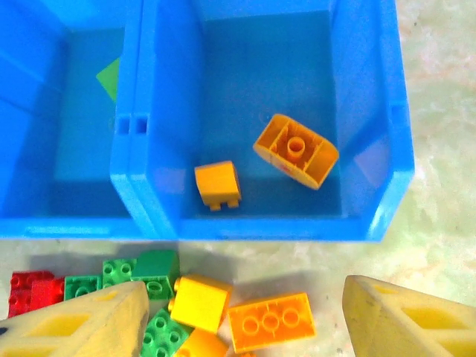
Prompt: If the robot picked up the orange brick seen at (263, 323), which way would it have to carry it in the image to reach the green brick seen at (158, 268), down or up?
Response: Up.

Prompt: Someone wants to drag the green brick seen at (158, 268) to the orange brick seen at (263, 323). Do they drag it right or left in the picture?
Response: Right.

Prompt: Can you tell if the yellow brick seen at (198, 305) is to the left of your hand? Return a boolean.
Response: True

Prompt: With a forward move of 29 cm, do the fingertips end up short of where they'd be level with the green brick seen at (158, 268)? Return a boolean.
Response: False

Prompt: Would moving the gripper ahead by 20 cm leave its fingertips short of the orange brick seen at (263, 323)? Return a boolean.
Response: False

